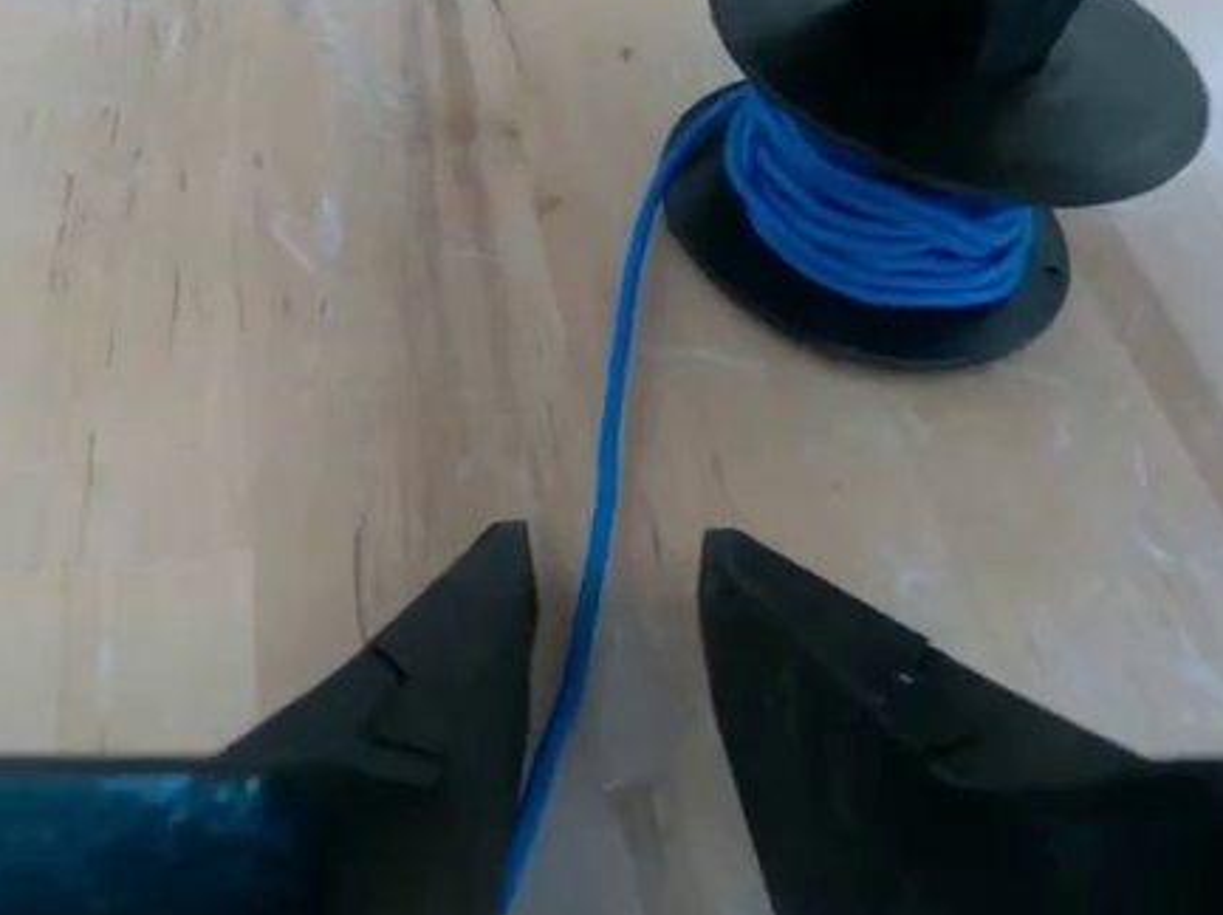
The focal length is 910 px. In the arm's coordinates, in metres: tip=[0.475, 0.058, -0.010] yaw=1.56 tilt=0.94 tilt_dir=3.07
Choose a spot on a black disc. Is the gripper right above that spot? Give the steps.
Black disc: pixel (908, 340)
Spot straight below the gripper: (620, 580)
Gap right in the image ≈ 0.043 m
Gap up in the image ≈ 0.035 m
Image right, in the arm's axes = (cos(yaw), sin(yaw)) = (cos(1.56), sin(1.56)) = (0.011, 1.000)
Image up, in the arm's axes = (-sin(yaw), cos(yaw)) = (-1.000, 0.011)
Move = gap right × image right + gap up × image up = 0.043 × (0.011, 1.000) + 0.035 × (-1.000, 0.011) = (-0.035, 0.043) m
Target = tip + move = (0.475, 0.058) + (-0.035, 0.043) = (0.440, 0.101) m
Length of the move = √((-0.035)² + 0.043²) = 0.055 m
Lined up (within 0.02 m)? 0.055 ≥ 0.02, so no
